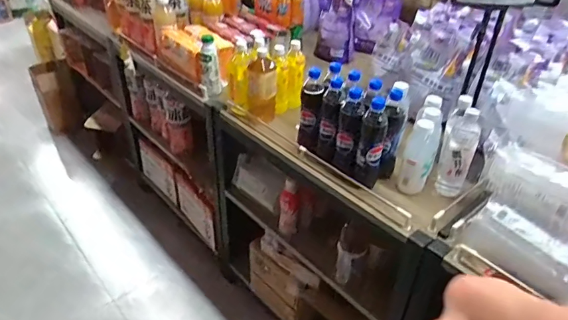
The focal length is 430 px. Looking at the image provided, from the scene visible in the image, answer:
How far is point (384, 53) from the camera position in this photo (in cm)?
139.3

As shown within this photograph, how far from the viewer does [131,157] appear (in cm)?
226.8

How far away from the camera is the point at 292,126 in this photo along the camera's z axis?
4.510ft

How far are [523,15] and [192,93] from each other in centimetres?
107.7

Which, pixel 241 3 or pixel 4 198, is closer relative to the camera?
pixel 241 3

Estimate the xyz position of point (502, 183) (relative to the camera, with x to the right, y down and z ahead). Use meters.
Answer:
(0.431, 0.046, 0.843)

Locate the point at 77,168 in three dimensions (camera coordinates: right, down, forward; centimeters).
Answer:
(-126.3, 5.1, 261.9)

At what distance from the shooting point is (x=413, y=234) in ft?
3.09

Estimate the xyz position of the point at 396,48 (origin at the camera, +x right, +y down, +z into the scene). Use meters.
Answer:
(0.354, -0.350, 1.344)

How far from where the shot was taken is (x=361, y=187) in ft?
3.38

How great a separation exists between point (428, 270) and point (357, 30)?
103.0cm

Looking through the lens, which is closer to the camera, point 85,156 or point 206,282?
point 206,282

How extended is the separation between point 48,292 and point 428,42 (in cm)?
171.7

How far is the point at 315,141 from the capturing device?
3.720 ft

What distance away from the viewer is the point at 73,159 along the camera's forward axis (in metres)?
2.66

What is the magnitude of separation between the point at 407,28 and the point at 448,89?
0.24 metres

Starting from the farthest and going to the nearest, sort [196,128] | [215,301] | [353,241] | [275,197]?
[215,301] → [196,128] → [275,197] → [353,241]

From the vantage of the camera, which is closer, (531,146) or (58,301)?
(531,146)

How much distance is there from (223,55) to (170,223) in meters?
1.02

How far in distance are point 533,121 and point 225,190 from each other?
1015 mm

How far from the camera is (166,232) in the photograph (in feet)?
7.04

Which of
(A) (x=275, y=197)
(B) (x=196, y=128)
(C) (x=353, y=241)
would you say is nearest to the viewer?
(C) (x=353, y=241)

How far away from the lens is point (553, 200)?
756 millimetres
